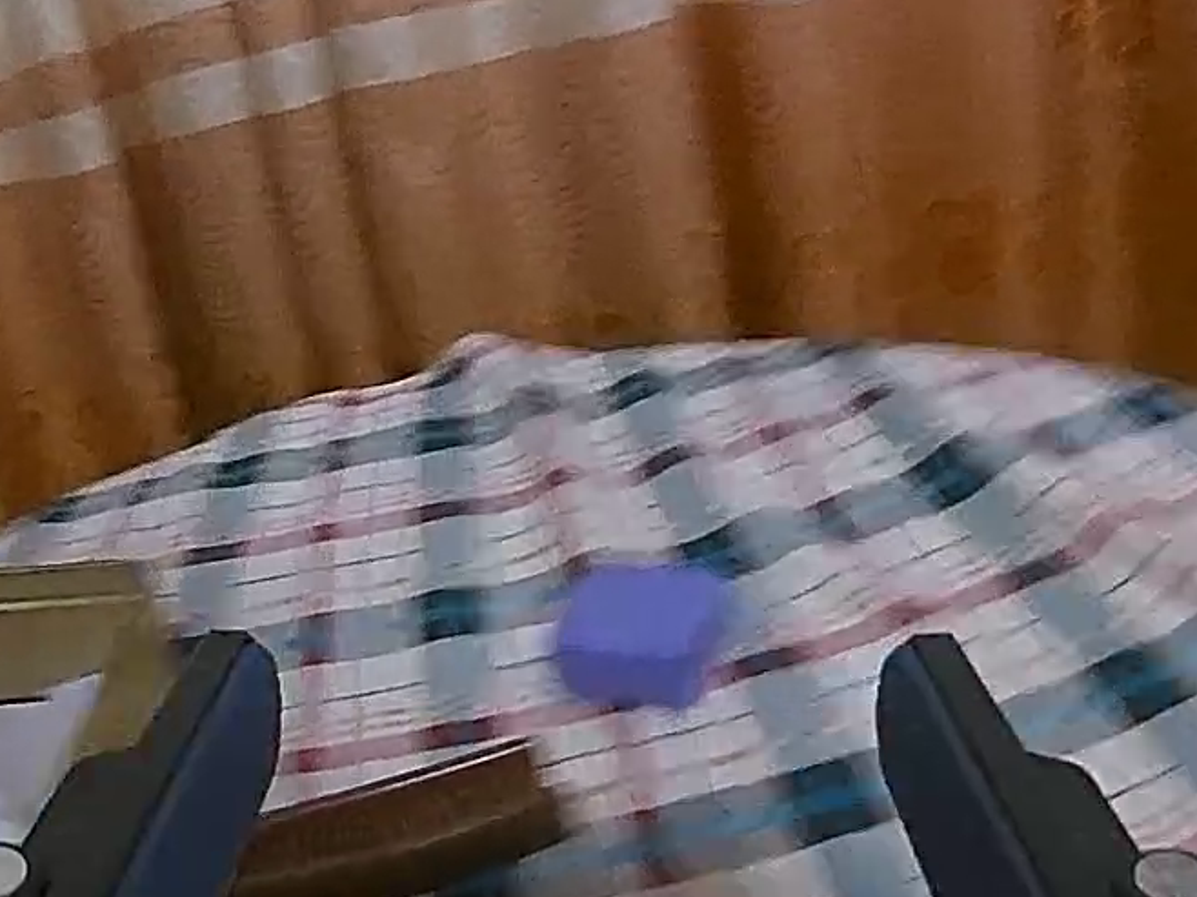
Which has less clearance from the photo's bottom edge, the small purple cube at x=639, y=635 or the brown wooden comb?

the brown wooden comb

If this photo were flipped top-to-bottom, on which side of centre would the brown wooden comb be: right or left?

left

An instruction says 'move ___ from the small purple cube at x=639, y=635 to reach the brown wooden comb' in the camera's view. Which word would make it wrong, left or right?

right

